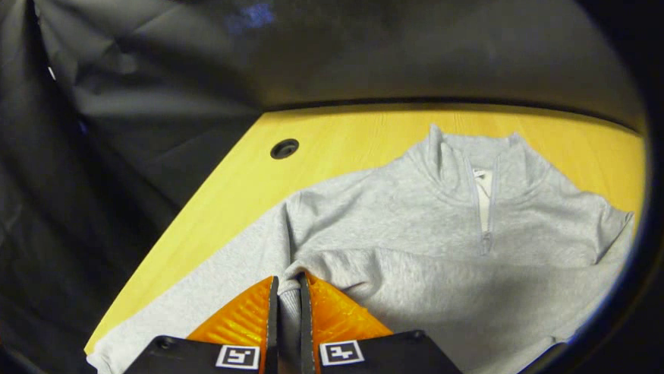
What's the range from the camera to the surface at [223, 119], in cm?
Approx. 47.5 centimeters
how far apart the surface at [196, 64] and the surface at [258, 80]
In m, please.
Approx. 0.130 meters
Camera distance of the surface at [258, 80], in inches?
Approx. 15.4 inches
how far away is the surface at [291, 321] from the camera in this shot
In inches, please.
Approx. 3.6 inches
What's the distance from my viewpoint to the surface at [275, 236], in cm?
Approx. 26.1 centimeters
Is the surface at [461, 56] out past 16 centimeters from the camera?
Yes
